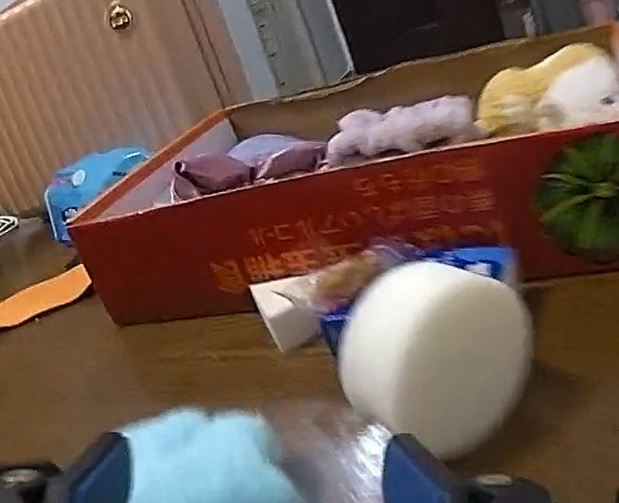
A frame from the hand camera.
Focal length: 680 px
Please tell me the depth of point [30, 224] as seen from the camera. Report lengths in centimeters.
74.3 centimetres
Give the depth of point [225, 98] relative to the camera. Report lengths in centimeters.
66.2 centimetres
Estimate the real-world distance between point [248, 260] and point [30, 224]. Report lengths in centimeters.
50.1 centimetres
